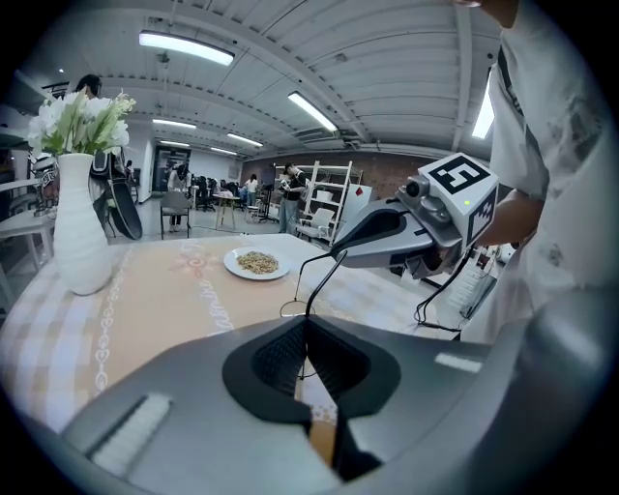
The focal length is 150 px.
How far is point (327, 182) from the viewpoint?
3.840 metres

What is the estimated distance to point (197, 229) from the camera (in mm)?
2610

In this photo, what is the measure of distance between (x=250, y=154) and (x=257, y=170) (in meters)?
0.804

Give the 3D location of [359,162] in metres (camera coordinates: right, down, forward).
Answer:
(1.444, -2.097, 3.356)

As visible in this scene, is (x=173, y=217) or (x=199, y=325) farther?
(x=173, y=217)

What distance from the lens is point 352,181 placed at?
11.471 feet

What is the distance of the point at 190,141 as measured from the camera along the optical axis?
155.39 inches

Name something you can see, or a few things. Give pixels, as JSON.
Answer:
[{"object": "eyeglasses", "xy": [317, 290]}]

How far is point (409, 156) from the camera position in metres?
2.557

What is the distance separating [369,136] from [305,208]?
2.499 m

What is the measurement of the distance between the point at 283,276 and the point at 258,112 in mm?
4203

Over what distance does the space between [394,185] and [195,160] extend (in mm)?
6646

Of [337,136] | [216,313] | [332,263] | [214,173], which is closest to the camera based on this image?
[216,313]

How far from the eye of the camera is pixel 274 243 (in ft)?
1.638

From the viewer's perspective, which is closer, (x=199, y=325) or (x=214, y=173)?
(x=199, y=325)

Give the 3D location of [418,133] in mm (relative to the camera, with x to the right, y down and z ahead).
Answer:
(2334, -2237, 2069)

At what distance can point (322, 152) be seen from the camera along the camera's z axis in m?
4.009

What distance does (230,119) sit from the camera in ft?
9.985
